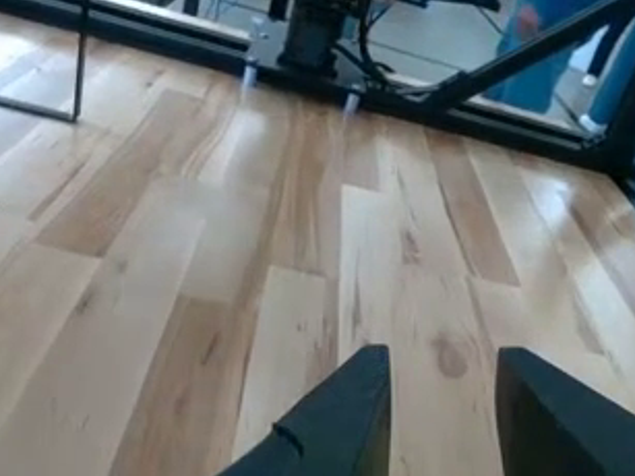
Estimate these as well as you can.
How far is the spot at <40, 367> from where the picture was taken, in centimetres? Looks like 30.4 centimetres.
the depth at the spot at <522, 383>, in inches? Maybe 3.4 inches.
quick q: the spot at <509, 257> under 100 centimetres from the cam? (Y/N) Y.
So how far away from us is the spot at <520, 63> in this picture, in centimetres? Maybe 70.7 centimetres.
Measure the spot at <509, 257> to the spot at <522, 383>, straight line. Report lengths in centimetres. My estimate is 44.3 centimetres.
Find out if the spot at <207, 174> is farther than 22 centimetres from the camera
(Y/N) Y.
